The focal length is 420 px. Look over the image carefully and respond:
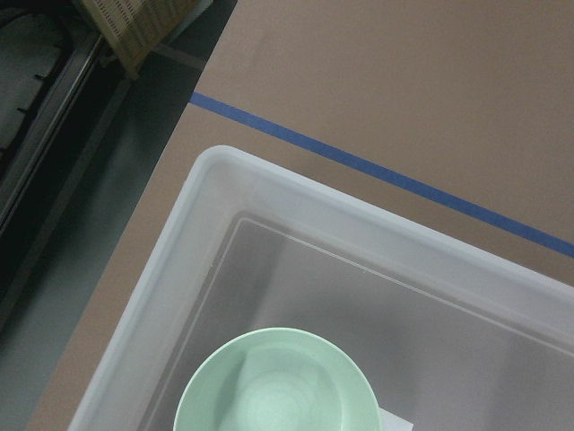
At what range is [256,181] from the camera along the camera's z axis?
0.234m

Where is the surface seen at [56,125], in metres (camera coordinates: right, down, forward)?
(-0.590, -0.237, 1.066)

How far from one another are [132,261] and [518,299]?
0.259m

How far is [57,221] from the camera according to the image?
1147 mm

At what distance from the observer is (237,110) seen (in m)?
0.323

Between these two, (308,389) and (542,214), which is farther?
(542,214)

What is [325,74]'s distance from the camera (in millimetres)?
330

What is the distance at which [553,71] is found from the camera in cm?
33.4

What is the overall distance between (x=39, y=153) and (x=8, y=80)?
22.0 centimetres

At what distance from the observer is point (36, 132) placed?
41.20 inches

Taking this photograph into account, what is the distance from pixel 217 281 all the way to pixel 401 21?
25.3 cm

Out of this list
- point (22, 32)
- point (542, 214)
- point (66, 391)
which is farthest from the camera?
point (22, 32)

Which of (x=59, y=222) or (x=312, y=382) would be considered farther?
(x=59, y=222)

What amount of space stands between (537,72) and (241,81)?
0.237 meters

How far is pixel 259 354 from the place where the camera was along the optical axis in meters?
0.288

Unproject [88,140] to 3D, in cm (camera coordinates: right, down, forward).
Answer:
(-56.7, -22.1, 118.8)

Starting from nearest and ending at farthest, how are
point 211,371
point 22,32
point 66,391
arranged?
1. point 211,371
2. point 66,391
3. point 22,32

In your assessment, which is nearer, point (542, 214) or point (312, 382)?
point (312, 382)

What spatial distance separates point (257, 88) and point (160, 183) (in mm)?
105

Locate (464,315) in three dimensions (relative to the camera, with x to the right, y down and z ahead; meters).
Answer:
(0.126, 0.069, 0.297)

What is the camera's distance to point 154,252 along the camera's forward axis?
0.663 ft

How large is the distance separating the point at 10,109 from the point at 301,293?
109.5cm

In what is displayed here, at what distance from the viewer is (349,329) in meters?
0.294
